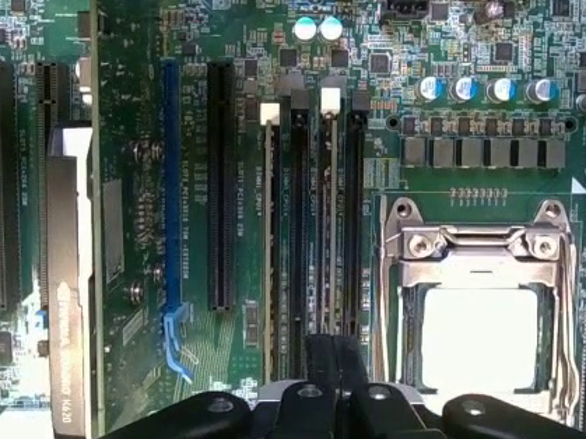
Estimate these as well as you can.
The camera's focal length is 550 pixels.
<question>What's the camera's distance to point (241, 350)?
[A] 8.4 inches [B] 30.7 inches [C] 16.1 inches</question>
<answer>[A] 8.4 inches</answer>
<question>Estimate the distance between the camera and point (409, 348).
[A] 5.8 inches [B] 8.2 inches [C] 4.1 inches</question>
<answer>[B] 8.2 inches</answer>
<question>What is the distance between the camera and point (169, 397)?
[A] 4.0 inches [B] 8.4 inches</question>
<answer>[B] 8.4 inches</answer>
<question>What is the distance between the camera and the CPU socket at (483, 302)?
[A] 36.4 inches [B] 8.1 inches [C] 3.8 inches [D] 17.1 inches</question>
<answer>[B] 8.1 inches</answer>
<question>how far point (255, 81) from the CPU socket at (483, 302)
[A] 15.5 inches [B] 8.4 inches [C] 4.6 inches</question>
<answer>[C] 4.6 inches</answer>
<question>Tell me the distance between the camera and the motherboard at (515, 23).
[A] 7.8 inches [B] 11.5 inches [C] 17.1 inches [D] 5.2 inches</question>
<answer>[A] 7.8 inches</answer>
